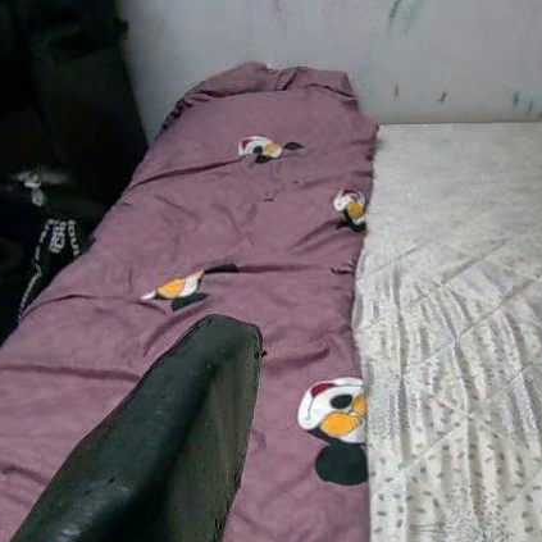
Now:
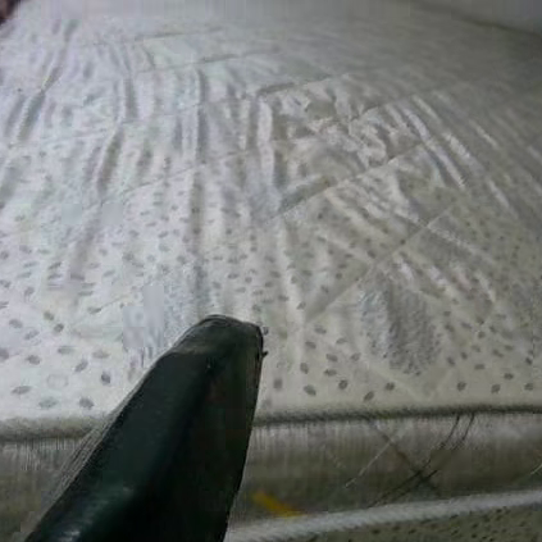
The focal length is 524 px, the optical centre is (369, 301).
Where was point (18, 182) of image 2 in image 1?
[415, 516]
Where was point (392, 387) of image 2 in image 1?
out of view
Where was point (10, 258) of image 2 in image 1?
out of view
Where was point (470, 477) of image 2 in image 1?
out of view
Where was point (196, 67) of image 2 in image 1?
[502, 308]
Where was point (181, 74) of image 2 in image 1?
[493, 324]
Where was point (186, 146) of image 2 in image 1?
[527, 435]
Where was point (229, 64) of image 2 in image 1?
[528, 294]
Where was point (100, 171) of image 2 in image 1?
[469, 487]
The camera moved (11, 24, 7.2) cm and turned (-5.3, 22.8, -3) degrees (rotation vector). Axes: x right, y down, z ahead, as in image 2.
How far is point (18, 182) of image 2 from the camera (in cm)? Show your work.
Match in image 1: (415, 516)
Lens distortion: small
Corrected for the turn = (415, 516) rotated by (5.3, -22.8, 3) degrees = (192, 466)
Parallax in y = 466 - 182 = 284 px
Pixels from centre = 466 - 301 = 165 px
Depth = (focal length · move down - pixels from centre · move ahead) / parallax = (524 · 24 - 165 · 7.2) / 284 = (12576 - 1188) / 284 = 11388 / 284 = 40.1 cm
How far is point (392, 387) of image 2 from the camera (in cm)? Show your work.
Match in image 1: out of view, so can't triangulate
Estimated depth ≈ 34.3 cm
